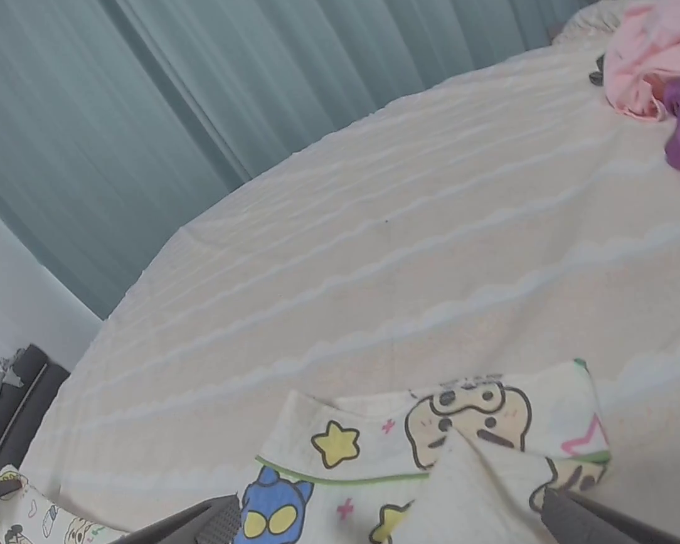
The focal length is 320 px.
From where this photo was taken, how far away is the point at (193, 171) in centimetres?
143.0
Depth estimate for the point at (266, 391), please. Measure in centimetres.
20.8
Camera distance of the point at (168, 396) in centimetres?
28.2
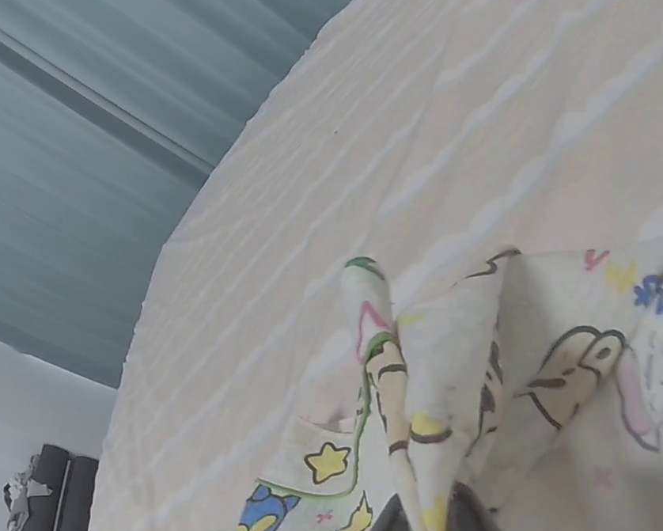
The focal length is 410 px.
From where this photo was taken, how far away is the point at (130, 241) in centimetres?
177.8
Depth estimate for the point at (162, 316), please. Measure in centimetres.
84.1
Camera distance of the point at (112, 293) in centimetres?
193.7
